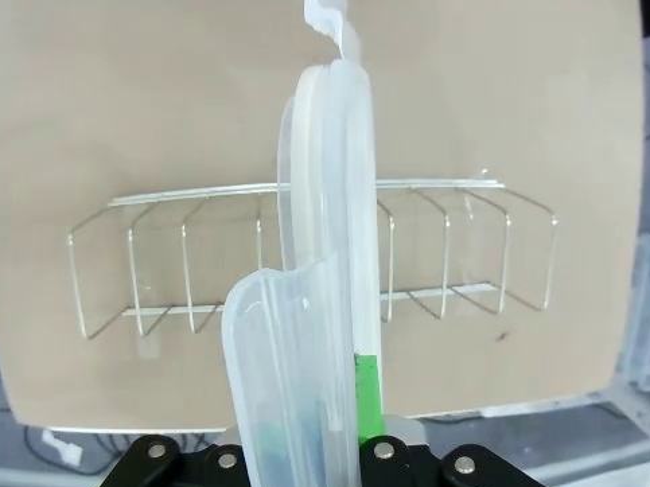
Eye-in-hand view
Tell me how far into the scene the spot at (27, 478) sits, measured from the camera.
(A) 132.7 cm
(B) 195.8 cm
A
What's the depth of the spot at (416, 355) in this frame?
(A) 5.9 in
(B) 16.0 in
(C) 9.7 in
B
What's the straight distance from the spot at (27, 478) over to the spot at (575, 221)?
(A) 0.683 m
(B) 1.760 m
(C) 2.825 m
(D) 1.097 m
B
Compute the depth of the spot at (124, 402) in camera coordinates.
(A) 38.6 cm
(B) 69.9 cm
A
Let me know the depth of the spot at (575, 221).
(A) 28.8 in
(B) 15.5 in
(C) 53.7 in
B
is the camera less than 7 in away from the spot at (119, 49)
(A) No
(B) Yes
A
